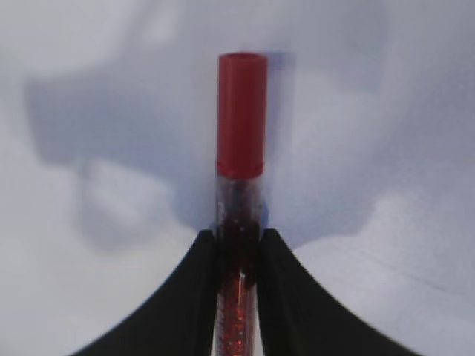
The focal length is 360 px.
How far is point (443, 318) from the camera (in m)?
0.133
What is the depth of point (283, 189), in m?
0.115
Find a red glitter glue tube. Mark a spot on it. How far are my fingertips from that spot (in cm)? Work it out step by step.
Where the fingertips would meet: pixel (235, 240), depth ≈ 12.1 cm
Red glitter glue tube: pixel (243, 70), depth ≈ 8.9 cm
Forward = object depth - fingertip depth = 8.9 - 12.1 = -3.2 cm
Right of the fingertips ≈ 0.2 cm
Down from the fingertips ≈ -4.8 cm
Straight-line distance = sqrt(forward^2 + right^2 + down^2) = sqrt((-3.2)^2 + 0.2^2 + (-4.8)^2) = 5.8 cm
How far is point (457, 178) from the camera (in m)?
0.109
